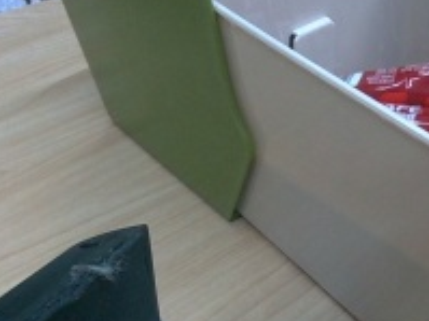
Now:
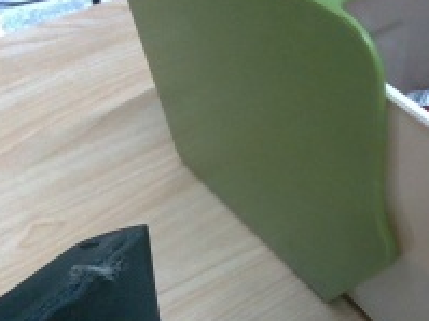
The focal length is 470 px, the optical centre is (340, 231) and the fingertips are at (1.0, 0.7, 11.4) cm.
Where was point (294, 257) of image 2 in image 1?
[201, 187]
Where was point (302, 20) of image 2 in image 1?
out of view
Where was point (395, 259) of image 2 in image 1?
[256, 161]
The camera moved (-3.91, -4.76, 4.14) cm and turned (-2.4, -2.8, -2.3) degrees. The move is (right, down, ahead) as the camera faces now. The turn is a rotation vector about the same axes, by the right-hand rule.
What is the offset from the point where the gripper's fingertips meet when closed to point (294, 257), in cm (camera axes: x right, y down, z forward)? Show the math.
In image 1: (201, 187)
Lens distortion: small
Corrected for the turn = (201, 187) rotated by (2.4, 2.8, 2.3) degrees = (227, 163)
Disparity in y = 163 − 257 = -94 px
Pixels from centre = 163 − 231 = -68 px
Depth = (focal length × move down − pixels from centre × move ahead) ÷ disparity = (470 × (-4.76) − (-68) × 4.14) ÷ (-94) = (-2237.2 − (-281.52)) ÷ (-94) = -1955.68 ÷ (-94) = 20.8 cm
Right of the camera = (x − centre x) × depth ÷ focal length = (294 − 340) × 20.8 ÷ 470 = -2.0 cm
Down from the camera = (y − centre y) × depth ÷ focal length = (257 − 231) × 20.8 ÷ 470 = 1.2 cm
From the fingertips = (right, down, depth) − fingertips = (-2.0, 1.2, 20.8) − (1.0, 0.7, 11.4) = (-3.0, 0.5, 9.4) cm
Would closing now pinch that exact spot? no
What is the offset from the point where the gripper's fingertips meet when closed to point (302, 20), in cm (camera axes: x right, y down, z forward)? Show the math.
In image 1: out of view, so can't triangulate
Depth by eye ≈ 11.0 cm
Right of the camera = (x − centre x) × depth ÷ focal length = (302 − 340) × 11.0 ÷ 470 = -0.9 cm
Down from the camera = (y − centre y) × depth ÷ focal length = (20 − 231) × 11.0 ÷ 470 = -4.9 cm
From the fingertips = (right, down, depth) − fingertips = (-0.9, -4.9, 11.0) − (1.0, 0.7, 11.4) = (-1.9, -5.6, -0.4) cm
Would closing now pinch that exact spot? no
